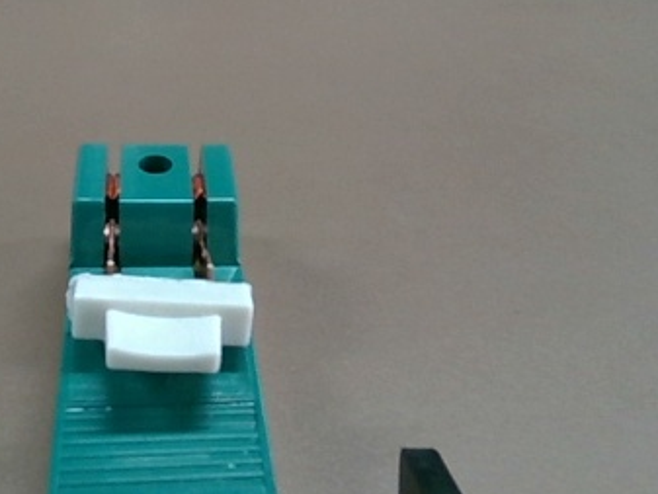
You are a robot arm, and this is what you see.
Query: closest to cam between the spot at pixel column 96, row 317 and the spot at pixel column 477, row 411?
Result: the spot at pixel column 96, row 317
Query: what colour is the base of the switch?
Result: green, a bit teal
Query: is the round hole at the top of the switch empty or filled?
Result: looks empty
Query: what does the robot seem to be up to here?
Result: it looks like it's going to move the handle of a knife switch.
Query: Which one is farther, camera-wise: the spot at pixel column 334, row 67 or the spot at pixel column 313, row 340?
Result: the spot at pixel column 334, row 67
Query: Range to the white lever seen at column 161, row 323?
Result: 14.8 centimetres
